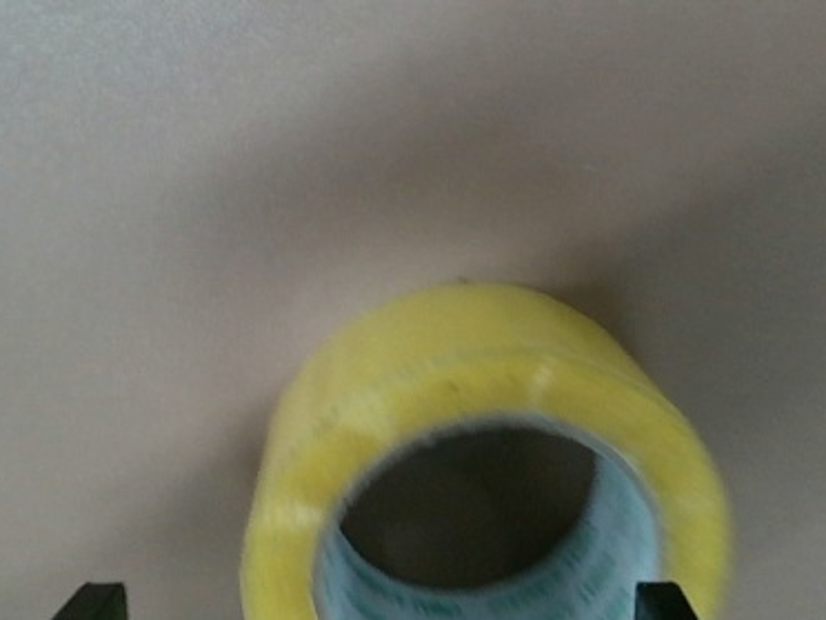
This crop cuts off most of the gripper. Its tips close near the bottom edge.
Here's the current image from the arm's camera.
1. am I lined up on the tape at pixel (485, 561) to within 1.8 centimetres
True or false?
false
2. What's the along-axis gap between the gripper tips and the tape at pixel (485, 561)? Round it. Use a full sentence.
The tape at pixel (485, 561) lies ahead of the gripper tips, along the gripper axis, by 0.08 metres.
